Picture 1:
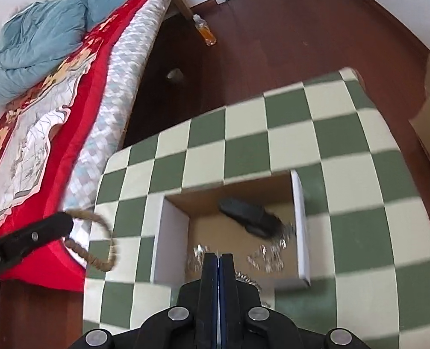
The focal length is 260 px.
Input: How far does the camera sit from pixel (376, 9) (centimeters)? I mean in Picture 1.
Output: Maybe 106.8 cm.
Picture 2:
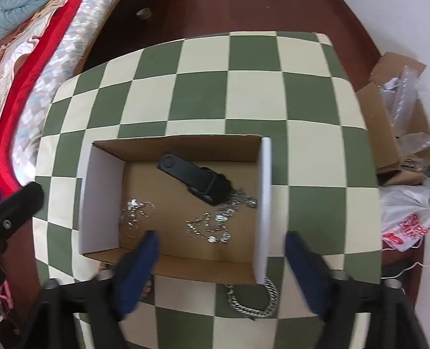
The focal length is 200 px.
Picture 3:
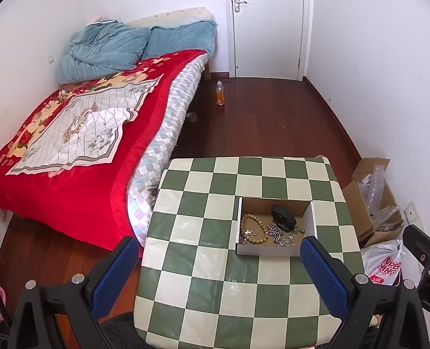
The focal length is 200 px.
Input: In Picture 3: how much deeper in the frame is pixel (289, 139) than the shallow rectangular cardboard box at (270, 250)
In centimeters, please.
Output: Depth difference is 97.9 cm.
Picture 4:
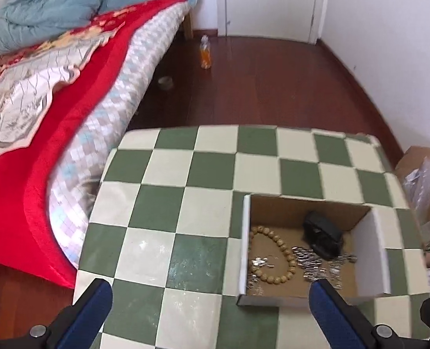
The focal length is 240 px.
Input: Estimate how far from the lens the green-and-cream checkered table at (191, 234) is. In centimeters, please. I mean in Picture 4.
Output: I'd say 32.3 cm.
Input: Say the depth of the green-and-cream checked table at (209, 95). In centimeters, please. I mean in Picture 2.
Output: Its depth is about 25.2 cm.
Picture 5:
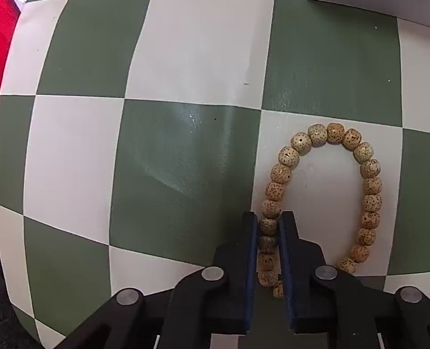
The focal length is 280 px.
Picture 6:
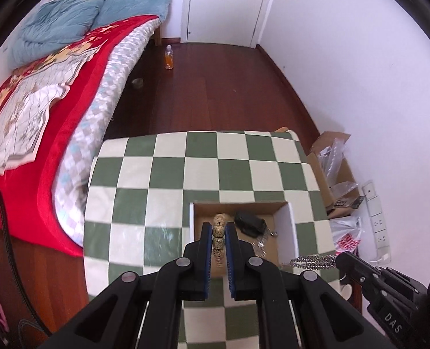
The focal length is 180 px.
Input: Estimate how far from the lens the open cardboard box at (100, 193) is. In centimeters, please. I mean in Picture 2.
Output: I'd estimate 20.0 cm.
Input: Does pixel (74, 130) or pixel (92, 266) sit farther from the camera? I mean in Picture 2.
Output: Farther: pixel (74, 130)
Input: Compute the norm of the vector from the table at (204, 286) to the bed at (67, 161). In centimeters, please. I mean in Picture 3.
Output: Looks like 71.3 cm.
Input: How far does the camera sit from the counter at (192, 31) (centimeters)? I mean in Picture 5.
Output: Around 13.4 cm.
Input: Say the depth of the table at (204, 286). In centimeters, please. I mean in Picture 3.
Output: Depth: 38.5 cm.
